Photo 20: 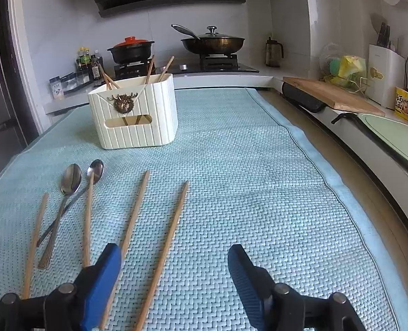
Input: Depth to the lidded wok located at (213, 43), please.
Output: About 85.7 cm
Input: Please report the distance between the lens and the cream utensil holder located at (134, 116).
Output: About 37.3 cm
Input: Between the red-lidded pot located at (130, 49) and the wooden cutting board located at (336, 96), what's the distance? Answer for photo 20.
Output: About 90.7 cm
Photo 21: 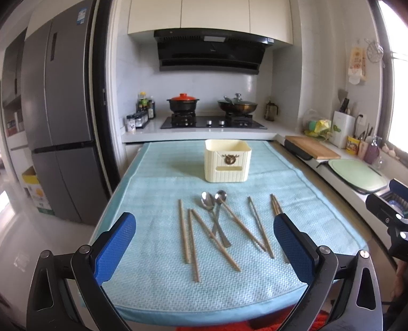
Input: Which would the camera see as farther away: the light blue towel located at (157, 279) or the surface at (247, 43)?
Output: The surface at (247, 43)
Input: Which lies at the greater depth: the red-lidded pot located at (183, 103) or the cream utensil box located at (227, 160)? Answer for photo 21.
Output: The red-lidded pot
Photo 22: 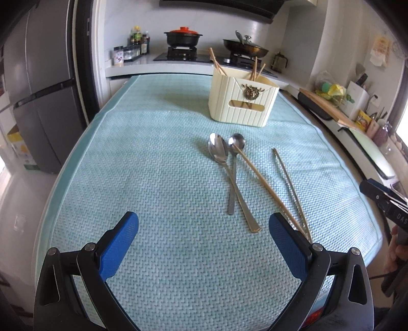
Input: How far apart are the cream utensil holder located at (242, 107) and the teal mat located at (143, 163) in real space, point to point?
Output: About 26.8 cm
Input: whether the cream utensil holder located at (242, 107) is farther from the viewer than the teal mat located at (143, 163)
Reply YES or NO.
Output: YES
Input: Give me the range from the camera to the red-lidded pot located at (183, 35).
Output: About 68.5 cm
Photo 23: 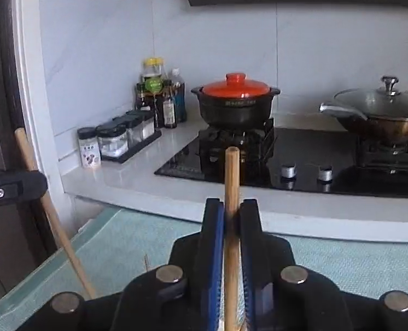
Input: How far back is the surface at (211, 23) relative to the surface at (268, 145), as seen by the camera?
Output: About 16.4 cm
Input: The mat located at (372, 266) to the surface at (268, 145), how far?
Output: About 49.8 cm
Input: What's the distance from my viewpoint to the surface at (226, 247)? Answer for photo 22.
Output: About 18.7 cm
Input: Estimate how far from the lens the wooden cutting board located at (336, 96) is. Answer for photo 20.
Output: About 47.2 cm
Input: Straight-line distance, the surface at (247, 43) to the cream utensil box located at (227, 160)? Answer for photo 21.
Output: About 107.6 cm
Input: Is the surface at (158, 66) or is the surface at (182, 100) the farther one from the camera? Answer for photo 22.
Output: The surface at (158, 66)
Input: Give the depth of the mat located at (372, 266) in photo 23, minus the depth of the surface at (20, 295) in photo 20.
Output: 42.4 cm
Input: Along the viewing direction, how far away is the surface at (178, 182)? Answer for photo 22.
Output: About 25.1 cm
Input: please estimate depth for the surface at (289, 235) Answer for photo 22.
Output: About 7.7 cm
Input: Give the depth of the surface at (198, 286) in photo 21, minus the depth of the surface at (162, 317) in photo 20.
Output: 11.7 cm
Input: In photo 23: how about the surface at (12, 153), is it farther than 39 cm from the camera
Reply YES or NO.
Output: YES
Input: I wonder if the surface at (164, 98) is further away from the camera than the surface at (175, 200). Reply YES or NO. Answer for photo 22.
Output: YES
